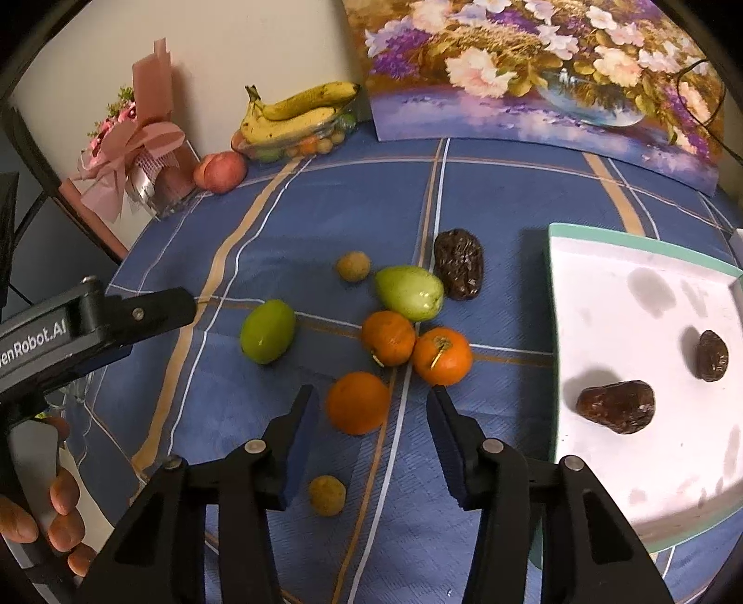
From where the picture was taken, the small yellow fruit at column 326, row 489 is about 14.3 centimetres away.
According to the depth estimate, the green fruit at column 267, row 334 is 19.5 centimetres from the camera.
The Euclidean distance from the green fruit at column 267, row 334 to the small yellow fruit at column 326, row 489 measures 11.3 centimetres.
